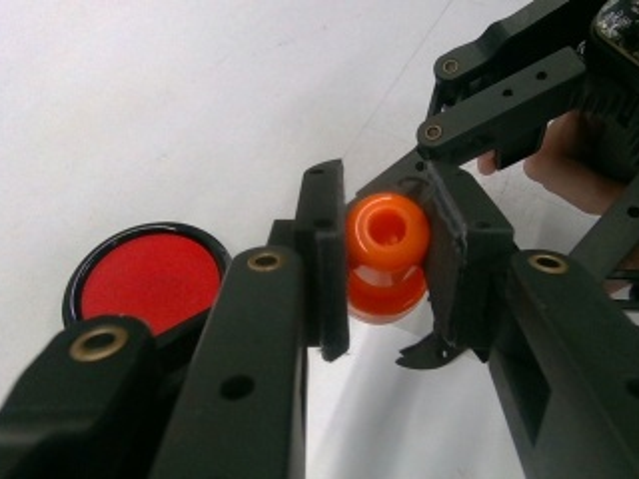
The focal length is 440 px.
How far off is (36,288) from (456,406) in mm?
187

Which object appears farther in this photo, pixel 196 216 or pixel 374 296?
pixel 196 216

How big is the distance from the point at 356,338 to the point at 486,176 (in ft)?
0.423

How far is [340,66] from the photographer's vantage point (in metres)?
0.298

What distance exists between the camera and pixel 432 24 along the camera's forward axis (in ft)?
1.103

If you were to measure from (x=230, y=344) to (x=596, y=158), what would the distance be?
0.158 m

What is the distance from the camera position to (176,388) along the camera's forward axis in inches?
2.72

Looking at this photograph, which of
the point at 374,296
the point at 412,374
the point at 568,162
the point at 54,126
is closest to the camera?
the point at 374,296

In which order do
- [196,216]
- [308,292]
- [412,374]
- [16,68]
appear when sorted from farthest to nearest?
1. [16,68]
2. [196,216]
3. [412,374]
4. [308,292]

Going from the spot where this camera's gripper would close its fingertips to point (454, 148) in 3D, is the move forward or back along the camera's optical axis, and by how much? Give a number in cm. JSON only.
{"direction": "forward", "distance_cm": 2.2}

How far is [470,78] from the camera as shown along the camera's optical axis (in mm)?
130

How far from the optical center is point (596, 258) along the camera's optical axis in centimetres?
10.3

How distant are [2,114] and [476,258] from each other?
277mm

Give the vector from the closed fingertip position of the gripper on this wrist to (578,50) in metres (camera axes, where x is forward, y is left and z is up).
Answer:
(0.021, -0.067, 0.054)

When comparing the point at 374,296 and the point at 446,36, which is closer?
the point at 374,296

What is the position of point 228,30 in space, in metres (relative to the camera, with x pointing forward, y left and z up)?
(0.313, 0.064, 0.148)

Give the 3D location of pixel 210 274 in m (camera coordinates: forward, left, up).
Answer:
(0.192, 0.047, -0.015)

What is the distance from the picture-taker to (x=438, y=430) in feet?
0.562

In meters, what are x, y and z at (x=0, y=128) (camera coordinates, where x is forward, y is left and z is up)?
(0.248, 0.172, 0.060)

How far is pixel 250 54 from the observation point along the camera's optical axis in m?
0.299

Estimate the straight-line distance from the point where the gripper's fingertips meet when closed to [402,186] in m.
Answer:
0.015

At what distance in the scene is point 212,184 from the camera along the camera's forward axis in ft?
0.771

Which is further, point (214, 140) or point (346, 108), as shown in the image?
point (346, 108)

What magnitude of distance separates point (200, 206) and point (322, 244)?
0.507 feet

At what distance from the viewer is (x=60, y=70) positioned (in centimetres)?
27.7

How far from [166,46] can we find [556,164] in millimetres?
257

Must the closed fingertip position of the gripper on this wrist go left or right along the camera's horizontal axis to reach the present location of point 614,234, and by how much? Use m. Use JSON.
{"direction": "right", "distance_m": 0.061}
